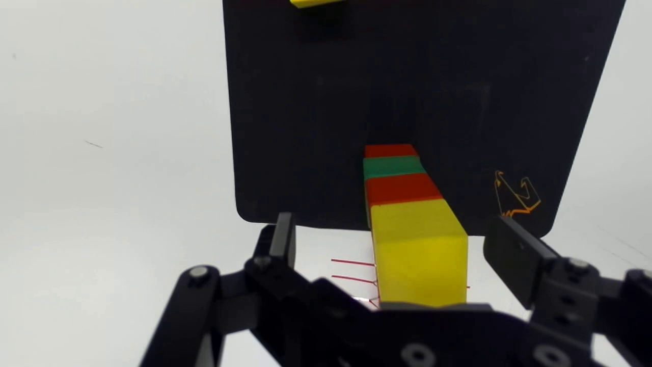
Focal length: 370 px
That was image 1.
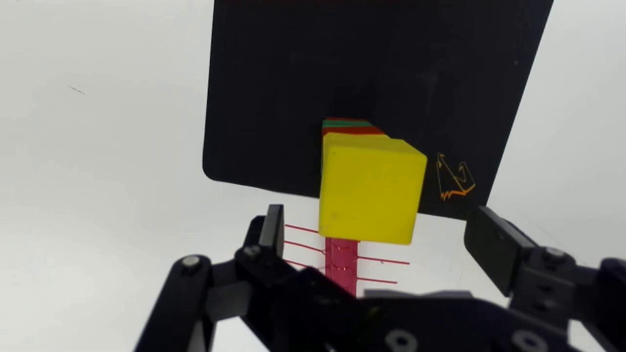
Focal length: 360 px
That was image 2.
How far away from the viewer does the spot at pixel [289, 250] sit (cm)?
about 48.0 cm

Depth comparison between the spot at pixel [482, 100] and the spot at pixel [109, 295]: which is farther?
the spot at pixel [109, 295]

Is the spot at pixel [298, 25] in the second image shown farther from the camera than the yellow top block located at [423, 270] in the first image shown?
yes

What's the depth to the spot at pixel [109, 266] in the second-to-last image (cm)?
about 48.0 cm

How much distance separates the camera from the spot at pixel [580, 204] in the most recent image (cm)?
about 44.9 cm

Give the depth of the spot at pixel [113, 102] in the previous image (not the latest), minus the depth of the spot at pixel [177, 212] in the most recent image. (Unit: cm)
-7.0 cm

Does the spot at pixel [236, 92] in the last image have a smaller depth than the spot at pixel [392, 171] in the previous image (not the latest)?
no

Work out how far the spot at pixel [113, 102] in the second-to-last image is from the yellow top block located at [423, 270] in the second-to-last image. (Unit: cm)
about 36.8 cm

